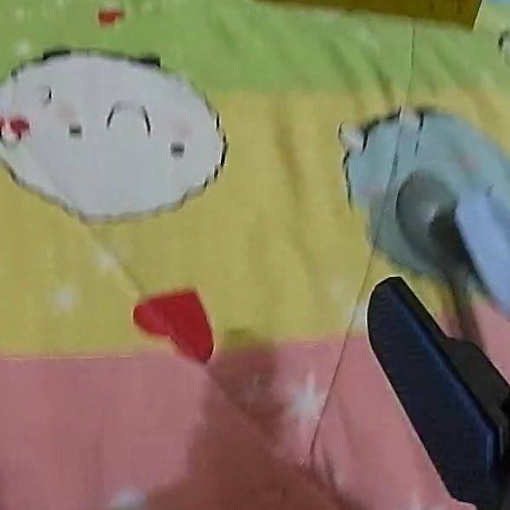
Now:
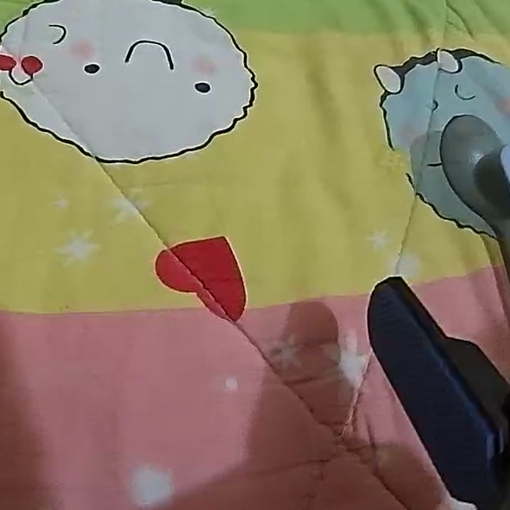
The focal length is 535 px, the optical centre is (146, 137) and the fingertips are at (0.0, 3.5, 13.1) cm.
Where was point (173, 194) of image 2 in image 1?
[150, 248]
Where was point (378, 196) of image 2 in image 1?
[338, 248]
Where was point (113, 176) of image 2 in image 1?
[95, 232]
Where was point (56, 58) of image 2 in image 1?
[42, 120]
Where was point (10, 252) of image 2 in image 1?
[2, 300]
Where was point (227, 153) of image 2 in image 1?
[199, 210]
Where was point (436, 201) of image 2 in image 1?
[393, 252]
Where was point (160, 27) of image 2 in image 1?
[140, 90]
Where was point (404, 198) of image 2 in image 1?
[362, 250]
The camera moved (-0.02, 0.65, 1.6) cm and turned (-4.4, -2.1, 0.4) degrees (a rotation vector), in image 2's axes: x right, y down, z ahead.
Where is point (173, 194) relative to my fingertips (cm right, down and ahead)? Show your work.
Match in image 1: (150, 248)
Lens distortion: too large to triangulate
Estimated depth ~ 15.3 cm
Right of the camera = (x - centre x) * depth / focal length = (173 - 146) * 15.3 / 535 = 0.8 cm
Down from the camera = (y - centre y) * depth / focal length = (194 - 137) * 15.3 / 535 = 1.6 cm
From the fingertips = (right, down, depth) - fingertips = (0.8, 1.6, 15.3) - (0.0, 3.5, 13.1) = (0.8, -1.9, 2.2) cm
Would closing now pinch that exact spot? no
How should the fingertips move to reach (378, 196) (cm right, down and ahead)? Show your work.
Match in image 1: (338, 248)
Lens distortion: too large to triangulate
Estimated depth ~ 15.4 cm
Right of the camera ~ 7.2 cm
Down from the camera ~ 1.8 cm
From the fingertips = (right, down, depth) - fingertips = (7.2, 1.8, 15.4) - (0.0, 3.5, 13.1) = (7.2, -1.7, 2.3) cm
Would closing now pinch that exact spot? no
